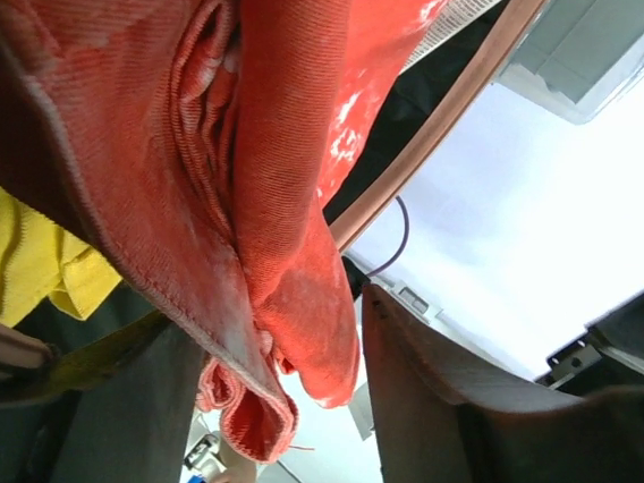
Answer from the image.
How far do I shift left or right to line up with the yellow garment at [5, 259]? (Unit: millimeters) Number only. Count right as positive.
-89

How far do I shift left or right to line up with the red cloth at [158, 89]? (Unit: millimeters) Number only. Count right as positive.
-18

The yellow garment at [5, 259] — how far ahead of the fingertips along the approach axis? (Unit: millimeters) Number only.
10

